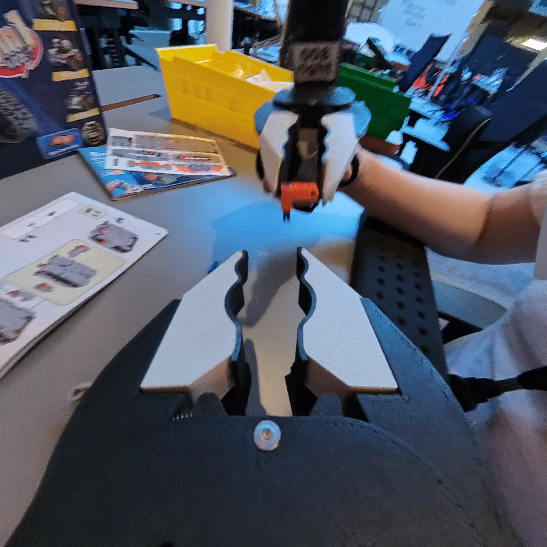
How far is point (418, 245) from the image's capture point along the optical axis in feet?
1.088

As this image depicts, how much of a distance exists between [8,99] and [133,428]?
373mm

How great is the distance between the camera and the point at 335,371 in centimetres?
6.7

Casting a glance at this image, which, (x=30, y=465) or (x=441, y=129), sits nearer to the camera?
(x=30, y=465)

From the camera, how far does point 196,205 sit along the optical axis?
0.315 m

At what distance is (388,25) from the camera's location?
264.5cm

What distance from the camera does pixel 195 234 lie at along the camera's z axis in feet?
0.918

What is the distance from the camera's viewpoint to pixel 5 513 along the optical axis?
0.121 m

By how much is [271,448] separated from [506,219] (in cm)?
38.2

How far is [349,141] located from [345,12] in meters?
0.108

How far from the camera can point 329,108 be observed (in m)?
0.197

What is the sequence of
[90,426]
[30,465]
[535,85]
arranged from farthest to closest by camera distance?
[535,85], [30,465], [90,426]

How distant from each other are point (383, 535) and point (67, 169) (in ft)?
1.399

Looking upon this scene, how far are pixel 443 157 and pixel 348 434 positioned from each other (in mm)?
1289

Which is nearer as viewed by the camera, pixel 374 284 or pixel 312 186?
pixel 312 186

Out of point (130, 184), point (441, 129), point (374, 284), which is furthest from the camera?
point (441, 129)

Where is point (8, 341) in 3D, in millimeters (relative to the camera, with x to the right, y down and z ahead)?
(-182, 47, 161)

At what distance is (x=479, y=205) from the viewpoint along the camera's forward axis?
301mm

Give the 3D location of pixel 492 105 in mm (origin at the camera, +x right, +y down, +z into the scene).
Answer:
(1000, -766, 1065)

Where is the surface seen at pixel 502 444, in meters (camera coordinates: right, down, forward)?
(0.181, 0.136, 0.185)

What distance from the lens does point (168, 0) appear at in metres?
1.785

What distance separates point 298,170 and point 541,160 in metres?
4.424

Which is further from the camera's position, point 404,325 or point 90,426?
point 404,325
